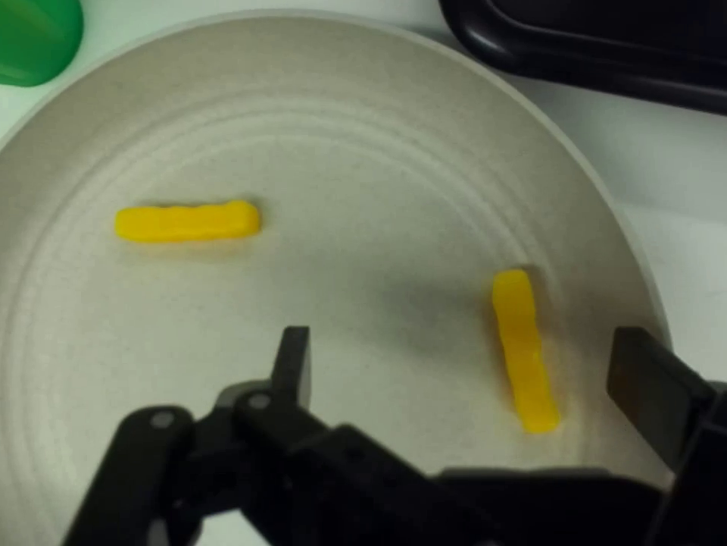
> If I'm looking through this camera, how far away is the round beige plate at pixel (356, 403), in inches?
7.9 in
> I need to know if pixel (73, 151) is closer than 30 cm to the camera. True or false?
True
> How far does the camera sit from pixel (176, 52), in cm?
19.3 cm
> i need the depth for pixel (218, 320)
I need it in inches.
8.3 in
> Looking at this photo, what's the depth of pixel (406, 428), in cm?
19.8 cm
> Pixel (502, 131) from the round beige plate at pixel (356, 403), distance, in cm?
10.7 cm
